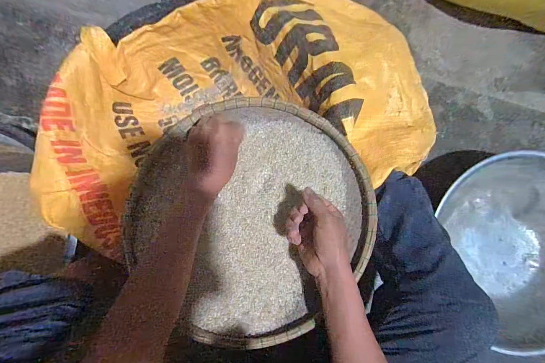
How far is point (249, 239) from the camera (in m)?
0.421
